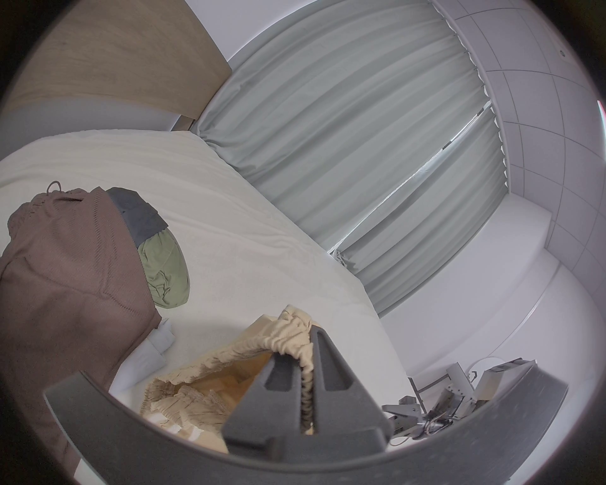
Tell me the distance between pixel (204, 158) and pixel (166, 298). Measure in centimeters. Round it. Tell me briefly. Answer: distance from pixel (204, 158) to pixel (166, 298) is roughly 80 cm
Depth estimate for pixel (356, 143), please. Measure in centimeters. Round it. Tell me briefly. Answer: From the viewpoint of this photo, pixel (356, 143) is 100 cm away.
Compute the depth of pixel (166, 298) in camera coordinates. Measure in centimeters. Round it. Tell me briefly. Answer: The z-distance from the camera to pixel (166, 298) is 21 cm.
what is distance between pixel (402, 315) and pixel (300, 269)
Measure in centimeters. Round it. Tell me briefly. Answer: The distance of pixel (402, 315) from pixel (300, 269) is about 186 cm.
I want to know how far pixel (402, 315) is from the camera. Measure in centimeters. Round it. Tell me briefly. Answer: In camera coordinates, pixel (402, 315) has a depth of 180 cm.
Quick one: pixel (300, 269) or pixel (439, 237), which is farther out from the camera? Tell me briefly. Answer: In this photo, of pixel (439, 237) and pixel (300, 269), the more distant one is pixel (439, 237).
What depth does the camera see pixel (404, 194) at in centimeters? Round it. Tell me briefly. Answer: Pixel (404, 194) is at a depth of 121 cm.
